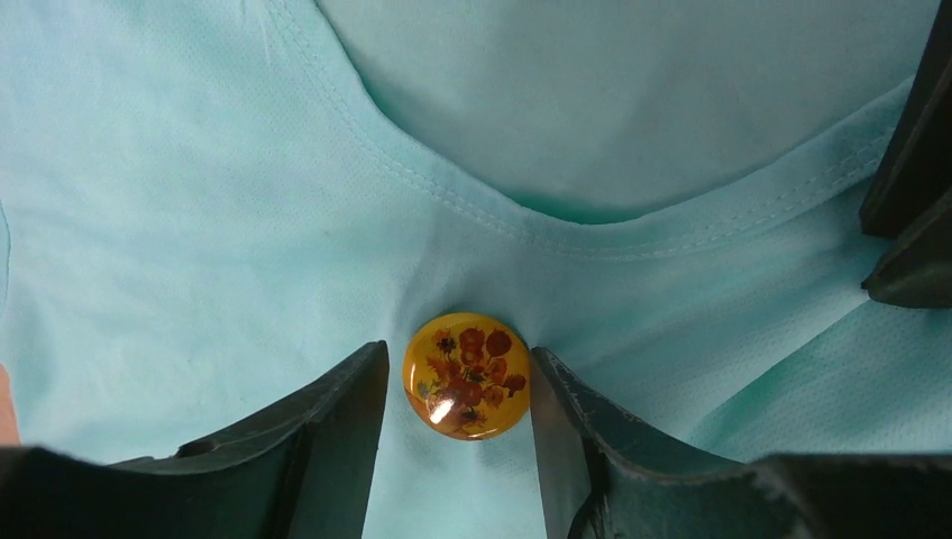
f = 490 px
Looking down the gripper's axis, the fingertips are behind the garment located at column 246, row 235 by 42 millimeters.
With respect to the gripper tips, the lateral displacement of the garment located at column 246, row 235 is 76 millimeters left.
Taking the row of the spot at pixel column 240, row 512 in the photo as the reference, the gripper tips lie above it.
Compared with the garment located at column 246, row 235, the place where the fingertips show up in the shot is lower.
